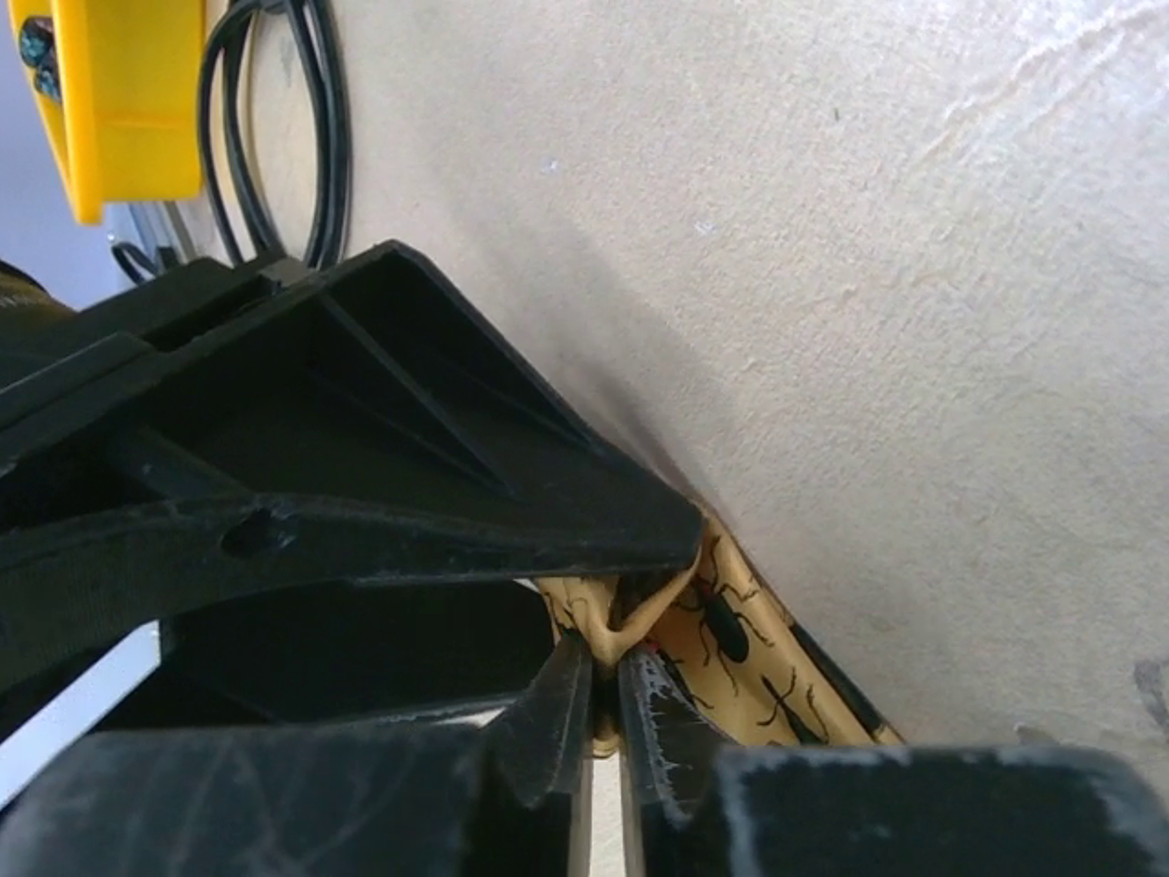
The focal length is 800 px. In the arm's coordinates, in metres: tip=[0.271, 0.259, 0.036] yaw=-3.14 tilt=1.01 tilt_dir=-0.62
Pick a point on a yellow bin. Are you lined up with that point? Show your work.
Yellow bin: at (119, 126)
Where the gripper would land if lowered vertically: (684, 617)
Gap right in the picture ~ -0.380 m
Gap up in the picture ~ 0.139 m
Picture right, in the arm's axes = (cos(yaw), sin(yaw)) = (cos(-3.14), sin(-3.14)) = (-1.000, -0.002)
Picture up, in the arm's axes = (-sin(yaw), cos(yaw)) = (0.002, -1.000)
Move = gap right * picture right + gap up * picture up = -0.380 * (-1.000, -0.002) + 0.139 * (0.002, -1.000) = (0.380, -0.138) m
New position = tip + move = (0.271, 0.259) + (0.380, -0.138) = (0.651, 0.121) m
Length of the move = sqrt(0.380**2 + (-0.138)**2) = 0.404 m
Lined up (within 0.02 m)? 0.404 >= 0.02, so no
